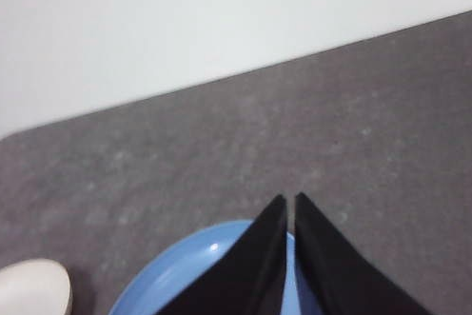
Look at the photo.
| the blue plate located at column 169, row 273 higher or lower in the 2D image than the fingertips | lower |
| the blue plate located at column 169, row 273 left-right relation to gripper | left |
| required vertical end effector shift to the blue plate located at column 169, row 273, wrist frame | 0.239 meters down |
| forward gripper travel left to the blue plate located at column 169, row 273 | 0.235 meters |
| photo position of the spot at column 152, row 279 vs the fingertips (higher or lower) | lower |
